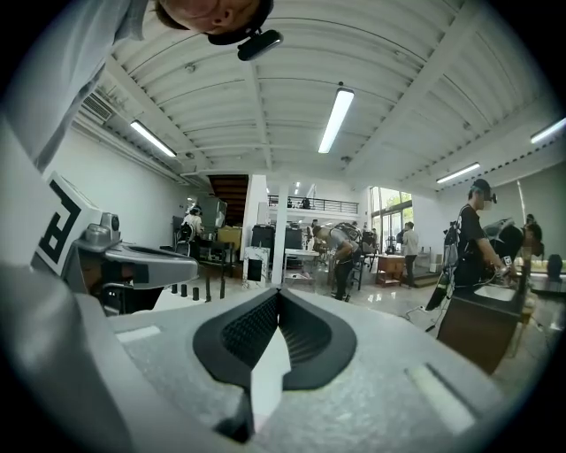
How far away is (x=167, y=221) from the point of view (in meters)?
3.503

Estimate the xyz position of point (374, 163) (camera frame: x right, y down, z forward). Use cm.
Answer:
(215.8, -138.0, 253.7)

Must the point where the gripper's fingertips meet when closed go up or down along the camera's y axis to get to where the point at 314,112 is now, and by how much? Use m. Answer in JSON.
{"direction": "up", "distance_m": 1.670}

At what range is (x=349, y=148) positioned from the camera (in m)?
2.248

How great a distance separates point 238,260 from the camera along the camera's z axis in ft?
10.612

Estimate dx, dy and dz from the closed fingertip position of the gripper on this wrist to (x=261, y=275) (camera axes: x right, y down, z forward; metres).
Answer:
(-0.353, 0.944, 2.338)

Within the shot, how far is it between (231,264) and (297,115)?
3.155m

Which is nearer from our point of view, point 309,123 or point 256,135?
point 309,123

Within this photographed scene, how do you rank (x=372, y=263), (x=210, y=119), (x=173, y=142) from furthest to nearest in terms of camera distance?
(x=372, y=263)
(x=173, y=142)
(x=210, y=119)

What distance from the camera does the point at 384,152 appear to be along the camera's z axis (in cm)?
210.3

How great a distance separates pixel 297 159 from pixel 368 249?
119.35 inches

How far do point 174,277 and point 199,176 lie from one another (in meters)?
4.574

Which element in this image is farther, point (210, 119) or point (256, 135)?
point (256, 135)

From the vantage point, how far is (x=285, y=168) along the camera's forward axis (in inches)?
122.66

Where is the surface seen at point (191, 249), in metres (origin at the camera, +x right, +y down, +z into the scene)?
(-1.790, 0.517, 2.390)

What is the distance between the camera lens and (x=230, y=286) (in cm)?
239.5

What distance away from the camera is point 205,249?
284.1 centimetres

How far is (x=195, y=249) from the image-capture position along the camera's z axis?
2.459 m

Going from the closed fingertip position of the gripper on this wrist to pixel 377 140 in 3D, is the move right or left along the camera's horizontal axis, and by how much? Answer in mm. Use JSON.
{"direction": "right", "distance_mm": 1568}

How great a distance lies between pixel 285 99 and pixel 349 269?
8.828 ft

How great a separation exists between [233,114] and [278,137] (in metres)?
0.899

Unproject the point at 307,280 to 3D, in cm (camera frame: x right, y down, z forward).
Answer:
(65.8, 139.4, 306.1)

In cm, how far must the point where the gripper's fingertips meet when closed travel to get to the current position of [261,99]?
217.2

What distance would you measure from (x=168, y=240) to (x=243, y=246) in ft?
8.932

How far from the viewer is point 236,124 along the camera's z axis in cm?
191.0

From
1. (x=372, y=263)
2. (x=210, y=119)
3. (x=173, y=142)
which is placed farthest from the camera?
(x=372, y=263)
